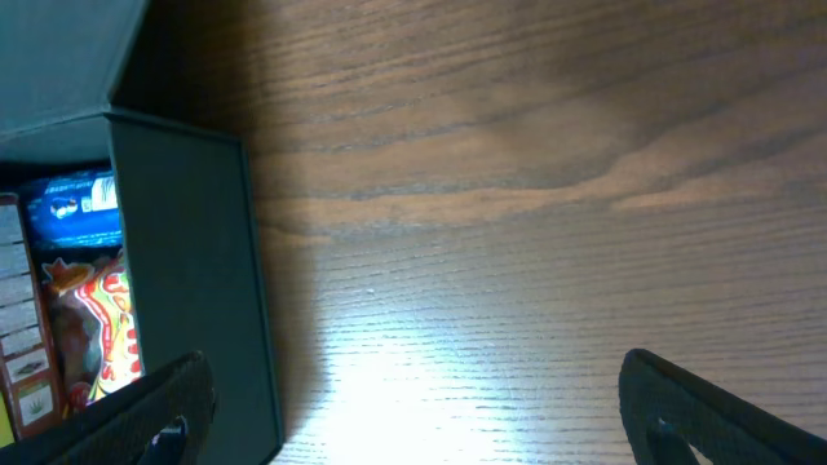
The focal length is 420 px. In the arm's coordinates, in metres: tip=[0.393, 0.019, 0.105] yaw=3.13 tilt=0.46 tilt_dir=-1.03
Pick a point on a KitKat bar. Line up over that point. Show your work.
KitKat bar: at (30, 373)
Where the gripper would land: (471, 291)
Offset right in the picture ≈ -0.231 m
Offset up in the picture ≈ -0.049 m
Picture right, in the arm's axes = (cos(yaw), sin(yaw)) = (cos(3.13), sin(3.13)) = (-1.000, 0.012)
Picture up, in the arm's axes = (-sin(yaw), cos(yaw)) = (-0.012, -1.000)
Move = offset right * picture right + offset up * picture up = -0.231 * (-1.000, 0.012) + (-0.049) * (-0.012, -1.000) = (0.232, 0.046) m
Target = tip + move = (0.393, 0.019) + (0.232, 0.046) = (0.625, 0.065) m
Length of the move = sqrt(0.232^2 + 0.046^2) = 0.237 m
Lined up already (within 0.02 m)? 0.237 >= 0.02, so no
